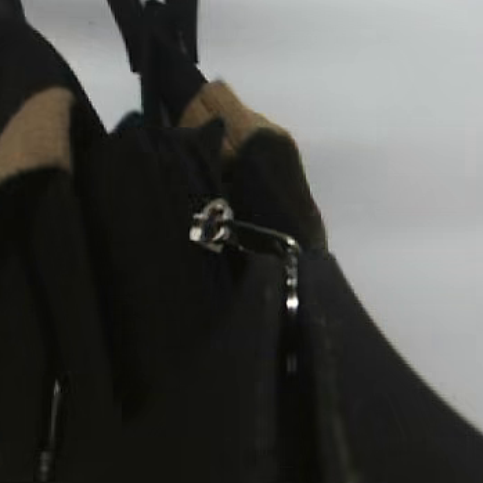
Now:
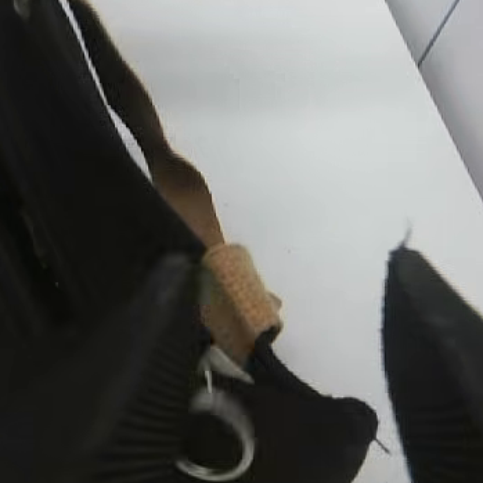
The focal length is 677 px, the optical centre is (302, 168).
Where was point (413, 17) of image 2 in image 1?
out of view
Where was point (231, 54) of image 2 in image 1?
[378, 151]
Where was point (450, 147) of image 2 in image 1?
out of view
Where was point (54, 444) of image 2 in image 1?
on the gripper
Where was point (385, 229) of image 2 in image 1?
out of view
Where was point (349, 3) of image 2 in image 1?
out of view
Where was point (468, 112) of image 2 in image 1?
out of view
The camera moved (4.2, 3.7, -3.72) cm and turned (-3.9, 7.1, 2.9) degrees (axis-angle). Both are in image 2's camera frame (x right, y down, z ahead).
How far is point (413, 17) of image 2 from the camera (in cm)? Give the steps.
In image 1: out of view, so can't triangulate
Depth: about 54.9 cm
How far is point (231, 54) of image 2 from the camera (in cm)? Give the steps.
In image 1: (378, 151)
Lens distortion: small
With the camera's turn undone = (378, 151) rotated by (3.9, -7.1, -2.9) degrees = (292, 103)
Parallax in x = 292 - 231 = 61 px
Pixels from centre = 292 - 302 = -10 px
Depth = (focal length * move right - pixels from centre * move ahead) / parallax = (677 * 4.2 - (-10) * (-3.72)) / 61 = (2843.4 - 37.2) / 61 = 2806.2 / 61 = 46.0 cm
